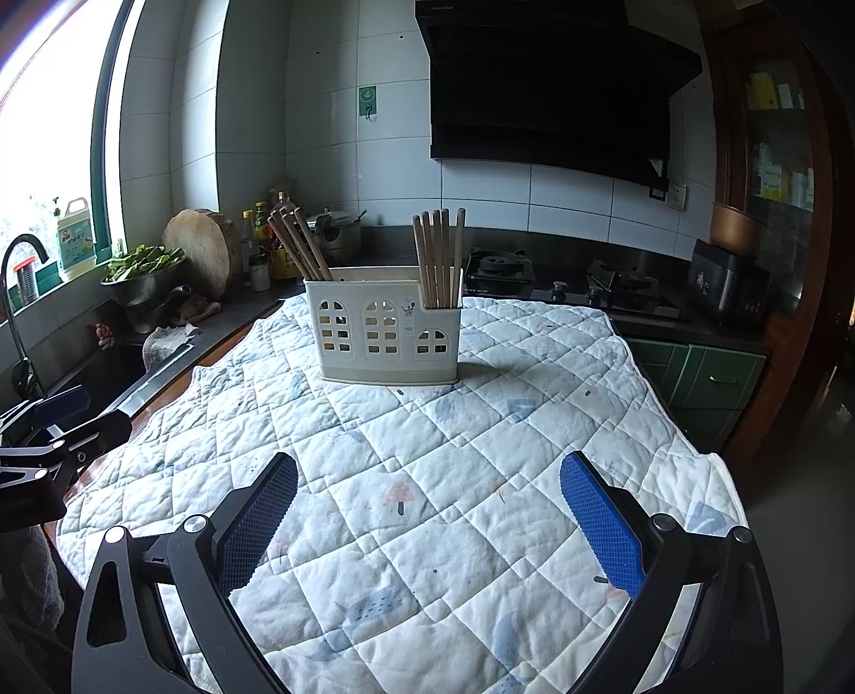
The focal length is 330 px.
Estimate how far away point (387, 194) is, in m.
1.14
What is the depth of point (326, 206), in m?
1.19
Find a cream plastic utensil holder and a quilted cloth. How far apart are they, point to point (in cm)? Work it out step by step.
Cream plastic utensil holder: pixel (375, 333), depth: about 40.0 cm
Quilted cloth: pixel (428, 557), depth: about 22.5 cm
Difference in the image plane: about 19.8 cm
Depth difference = 40.0 - 22.5 = 17.5 cm
Total distance = sqrt(difference in the image plane^2 + depth difference^2) = sqrt(19.8^2 + 17.5^2) = 26.4 cm
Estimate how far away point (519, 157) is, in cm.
93.7
